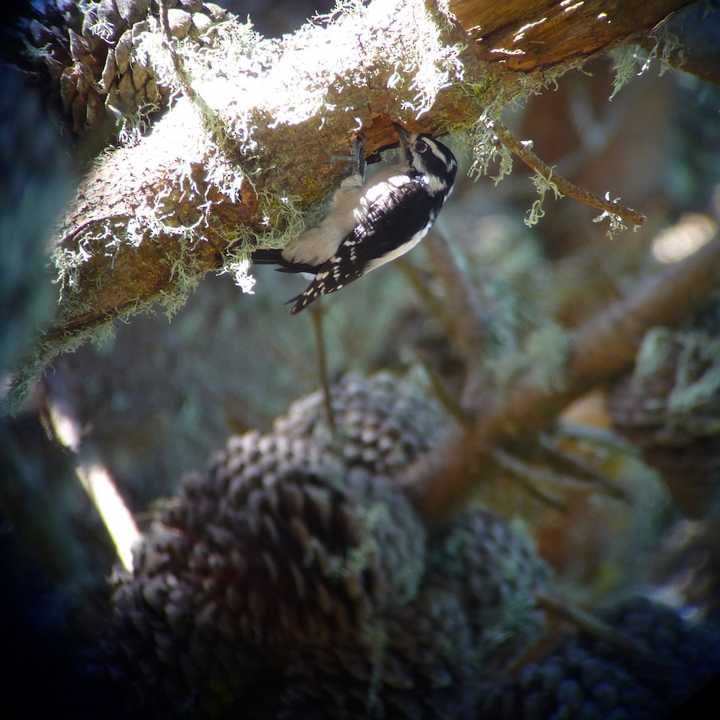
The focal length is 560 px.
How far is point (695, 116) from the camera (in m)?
0.498
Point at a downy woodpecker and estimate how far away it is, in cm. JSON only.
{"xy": [370, 217], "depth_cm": 34.1}
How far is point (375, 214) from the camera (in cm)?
34.2
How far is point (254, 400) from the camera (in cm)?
42.0
